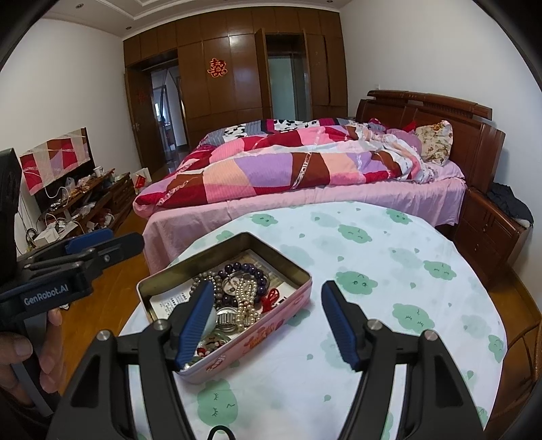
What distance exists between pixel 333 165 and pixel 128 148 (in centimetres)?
301.6

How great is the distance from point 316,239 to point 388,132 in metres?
1.515

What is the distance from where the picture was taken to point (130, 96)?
226.5 centimetres

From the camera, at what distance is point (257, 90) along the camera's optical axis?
8.759ft

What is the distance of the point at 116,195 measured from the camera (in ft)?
5.710

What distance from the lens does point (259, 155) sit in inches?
36.96

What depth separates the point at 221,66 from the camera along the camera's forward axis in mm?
2352

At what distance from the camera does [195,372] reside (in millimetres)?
166

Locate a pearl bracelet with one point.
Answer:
[247,305]

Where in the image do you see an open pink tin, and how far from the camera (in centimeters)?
(269,329), 22.6 centimeters

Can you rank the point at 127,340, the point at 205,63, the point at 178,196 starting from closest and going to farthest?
the point at 127,340, the point at 178,196, the point at 205,63

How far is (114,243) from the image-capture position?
128 mm

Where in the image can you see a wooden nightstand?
(491, 230)

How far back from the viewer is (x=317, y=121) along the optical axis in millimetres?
1970

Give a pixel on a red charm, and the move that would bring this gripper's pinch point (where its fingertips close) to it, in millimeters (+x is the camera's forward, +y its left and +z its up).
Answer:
(271, 296), offset (149, -8, -55)

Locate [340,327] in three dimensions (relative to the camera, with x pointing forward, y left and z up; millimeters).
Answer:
(83, -35, -44)

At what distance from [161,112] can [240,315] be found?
15.108 ft

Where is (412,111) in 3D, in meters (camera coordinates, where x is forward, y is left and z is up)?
(1.358, -1.408, 1.140)

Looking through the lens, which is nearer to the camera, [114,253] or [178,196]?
[114,253]

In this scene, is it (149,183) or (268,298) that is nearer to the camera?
(268,298)

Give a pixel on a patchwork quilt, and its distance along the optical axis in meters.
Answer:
(288, 169), 0.889 meters

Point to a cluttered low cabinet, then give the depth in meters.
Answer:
(88, 200), 1.445 meters

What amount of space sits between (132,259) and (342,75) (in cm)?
382.3
